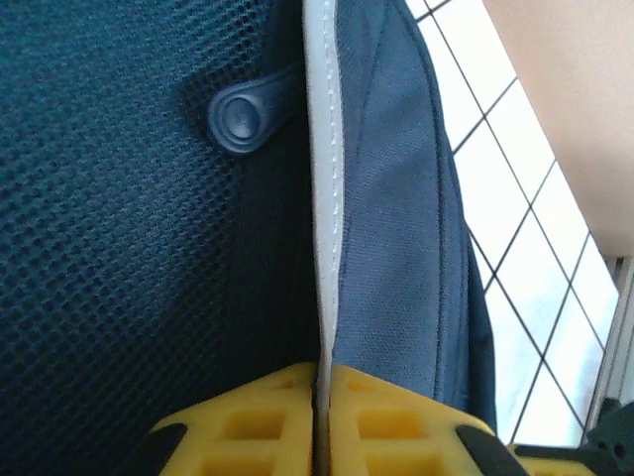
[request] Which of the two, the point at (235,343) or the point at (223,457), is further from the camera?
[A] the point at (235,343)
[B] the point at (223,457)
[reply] A
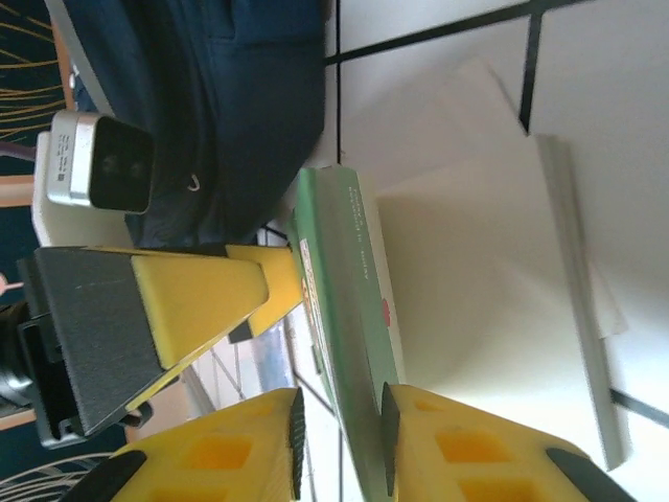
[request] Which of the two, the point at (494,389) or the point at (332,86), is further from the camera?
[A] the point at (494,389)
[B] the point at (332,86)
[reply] B
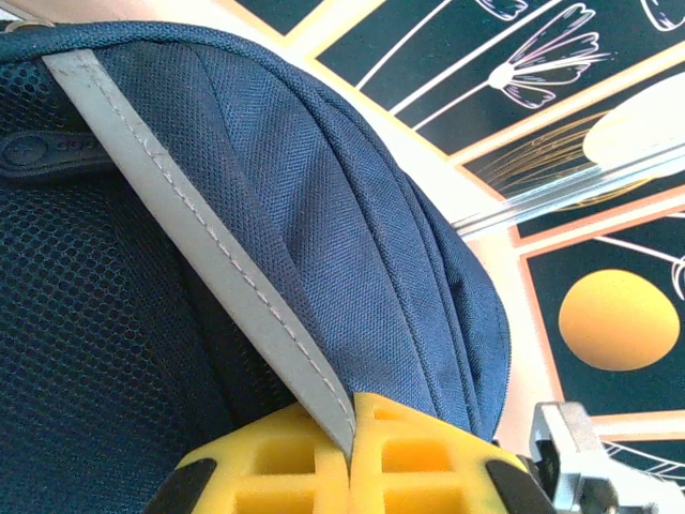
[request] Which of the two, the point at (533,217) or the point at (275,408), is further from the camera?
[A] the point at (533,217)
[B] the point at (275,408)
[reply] A
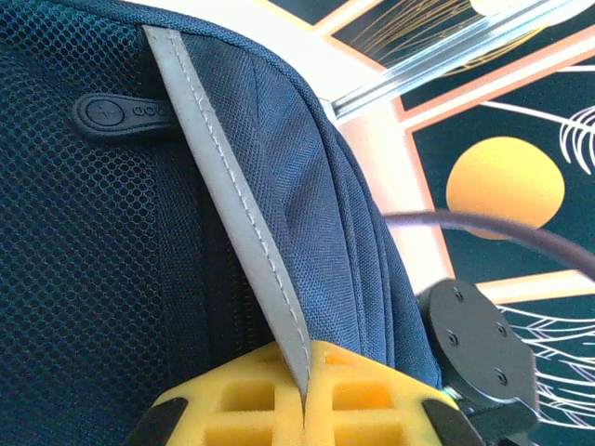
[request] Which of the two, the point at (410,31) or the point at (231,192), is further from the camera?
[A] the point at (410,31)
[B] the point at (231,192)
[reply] A
